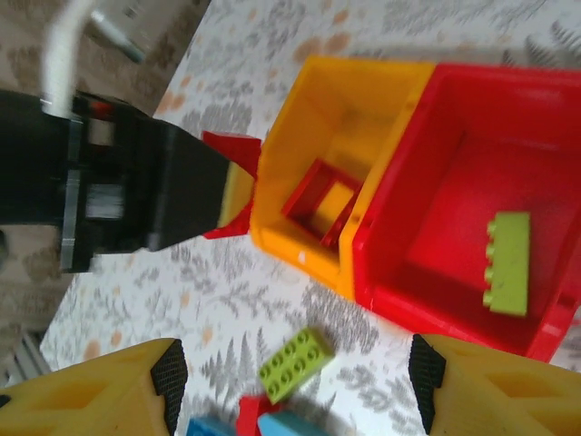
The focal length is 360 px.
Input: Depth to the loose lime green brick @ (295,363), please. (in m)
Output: 0.29
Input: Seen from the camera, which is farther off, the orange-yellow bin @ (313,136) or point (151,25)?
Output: orange-yellow bin @ (313,136)
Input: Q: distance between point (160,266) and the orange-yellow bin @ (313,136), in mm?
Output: 266
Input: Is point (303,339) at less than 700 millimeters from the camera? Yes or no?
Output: yes
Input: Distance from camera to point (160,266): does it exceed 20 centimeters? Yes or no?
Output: yes
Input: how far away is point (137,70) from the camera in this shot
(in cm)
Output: 62
